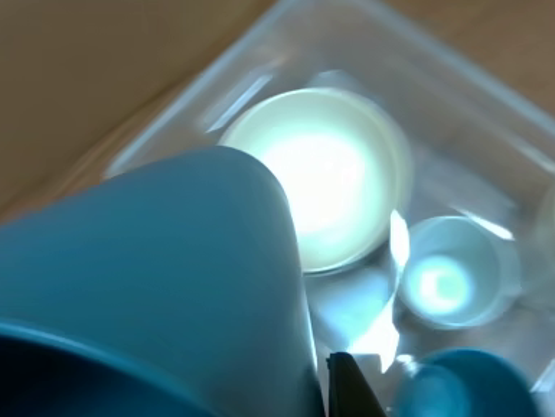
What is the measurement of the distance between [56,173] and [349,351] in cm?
38.6

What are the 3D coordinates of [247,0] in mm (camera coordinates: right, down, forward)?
(-34, -237, 535)

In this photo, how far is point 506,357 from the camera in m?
0.424

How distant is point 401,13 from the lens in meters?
0.546

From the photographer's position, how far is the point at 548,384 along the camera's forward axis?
16.23 inches

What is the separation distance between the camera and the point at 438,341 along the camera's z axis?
438 millimetres

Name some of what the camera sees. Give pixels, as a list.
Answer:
- blue-grey cup (104, 305)

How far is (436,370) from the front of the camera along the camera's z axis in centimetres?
34.9

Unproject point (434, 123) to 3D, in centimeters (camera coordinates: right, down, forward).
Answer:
(17.3, -9.4, 50.1)

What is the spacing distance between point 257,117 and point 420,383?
0.268 m

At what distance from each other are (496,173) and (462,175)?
0.036 meters

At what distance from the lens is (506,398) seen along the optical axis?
11.36 inches

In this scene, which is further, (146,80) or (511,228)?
(146,80)

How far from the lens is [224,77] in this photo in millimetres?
429

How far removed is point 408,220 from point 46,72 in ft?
1.239

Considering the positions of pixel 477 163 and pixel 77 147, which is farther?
pixel 77 147

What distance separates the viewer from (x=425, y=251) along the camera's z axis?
0.376 meters

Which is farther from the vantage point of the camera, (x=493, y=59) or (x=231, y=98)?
(x=493, y=59)
